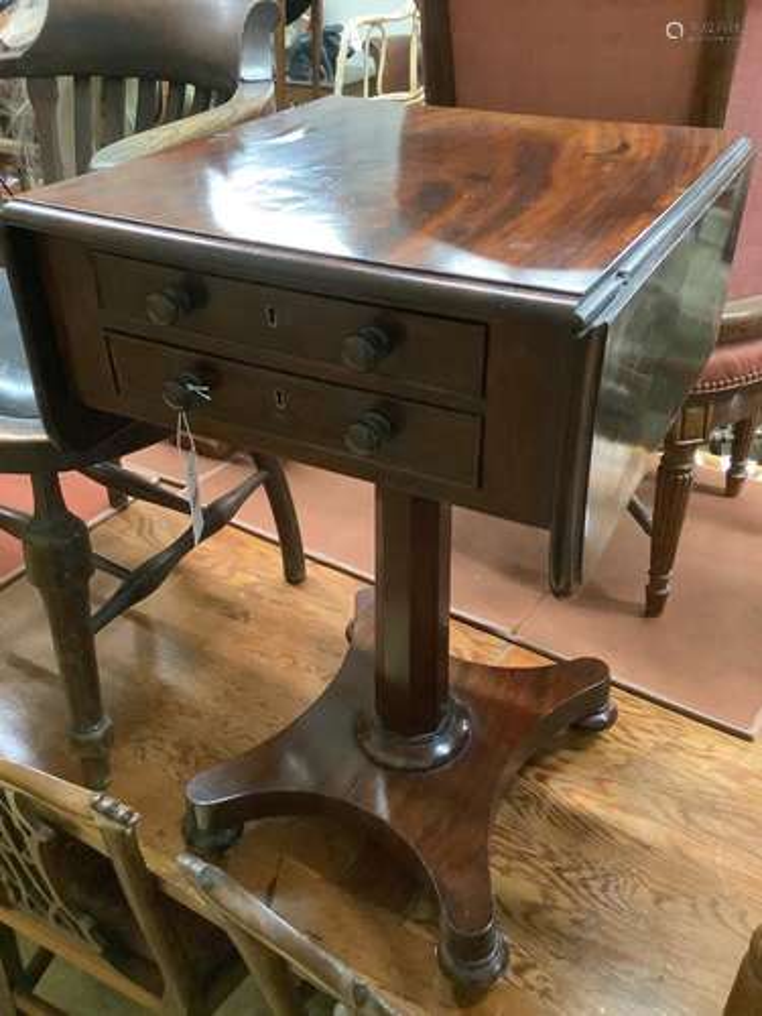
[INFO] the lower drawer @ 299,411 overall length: 1.1 ft
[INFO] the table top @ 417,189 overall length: 2.0 ft
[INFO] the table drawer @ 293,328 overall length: 1.1 ft
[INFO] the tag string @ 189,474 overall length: 0.4 ft
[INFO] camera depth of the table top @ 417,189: 4.5 ft
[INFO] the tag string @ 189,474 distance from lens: 4.8 ft
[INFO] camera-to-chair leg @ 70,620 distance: 5.6 ft
